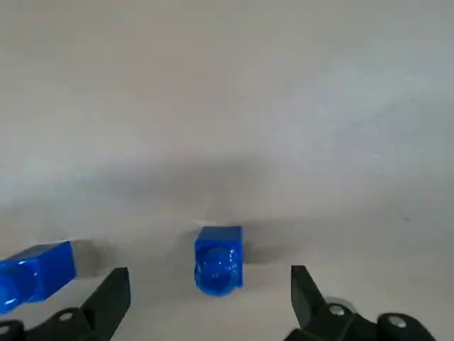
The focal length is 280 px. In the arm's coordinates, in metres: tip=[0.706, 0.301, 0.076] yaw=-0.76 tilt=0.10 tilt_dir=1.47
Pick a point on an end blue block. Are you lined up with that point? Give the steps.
End blue block: at (218, 258)
Where the gripper would land: (216, 255)
Error right in the picture: about 0.001 m
Error up in the picture: about -0.002 m
Picture right, in the arm's axes = (cos(yaw), sin(yaw)) = (cos(-0.76), sin(-0.76)) = (0.725, -0.689)
Picture up, in the arm's axes = (-sin(yaw), cos(yaw)) = (0.689, 0.725)
Move = error right * picture right + error up * picture up = 0.001 * (0.725, -0.689) + (-0.002) * (0.689, 0.725) = (-0.001, -0.002) m
Goal = tip + move = (0.706, 0.301) + (-0.001, -0.002) = (0.705, 0.299) m
Distance to move = sqrt((-0.001)^2 + (-0.002)^2) = 0.002 m
Lined up (within 0.02 m)? 0.002 < 0.02, so yes
